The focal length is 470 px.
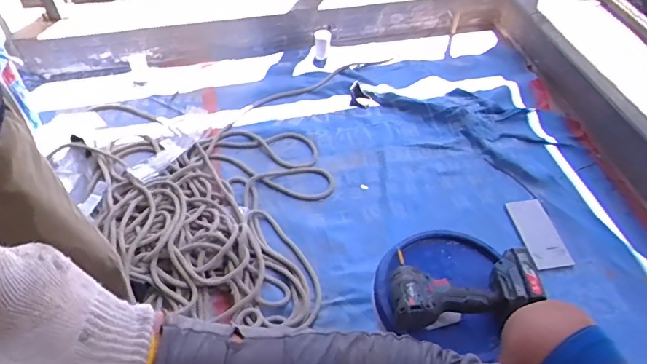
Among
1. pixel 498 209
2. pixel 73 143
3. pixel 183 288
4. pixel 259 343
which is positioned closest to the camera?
pixel 259 343

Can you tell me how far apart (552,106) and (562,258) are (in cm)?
50.1

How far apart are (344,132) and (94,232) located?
1023mm

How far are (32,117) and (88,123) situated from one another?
14.9 cm

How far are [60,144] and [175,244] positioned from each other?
0.526 metres

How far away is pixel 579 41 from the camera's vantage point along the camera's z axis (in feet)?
4.734

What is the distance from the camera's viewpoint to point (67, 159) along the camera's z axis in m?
1.331

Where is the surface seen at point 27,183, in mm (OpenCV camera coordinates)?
(-244, 1, 387)

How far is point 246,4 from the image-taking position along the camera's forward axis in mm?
1854

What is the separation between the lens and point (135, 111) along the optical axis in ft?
4.904

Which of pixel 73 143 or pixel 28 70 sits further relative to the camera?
pixel 28 70

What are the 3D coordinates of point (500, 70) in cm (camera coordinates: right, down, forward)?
(57.7, -36.4, 152.2)

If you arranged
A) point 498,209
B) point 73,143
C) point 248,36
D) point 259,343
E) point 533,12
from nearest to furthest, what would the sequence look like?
point 259,343 → point 498,209 → point 73,143 → point 533,12 → point 248,36

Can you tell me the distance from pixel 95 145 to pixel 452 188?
100.8 cm

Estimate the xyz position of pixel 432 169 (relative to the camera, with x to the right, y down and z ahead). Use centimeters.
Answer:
(30.1, -3.3, 129.5)

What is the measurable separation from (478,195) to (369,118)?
1.414 feet

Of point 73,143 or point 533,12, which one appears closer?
point 73,143

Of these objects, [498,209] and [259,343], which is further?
[498,209]

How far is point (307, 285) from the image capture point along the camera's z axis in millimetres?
1088

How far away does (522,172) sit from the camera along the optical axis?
1232 millimetres

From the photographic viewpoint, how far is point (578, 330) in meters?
0.474

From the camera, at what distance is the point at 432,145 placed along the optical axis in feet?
4.417

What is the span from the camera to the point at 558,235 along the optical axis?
3.655 ft
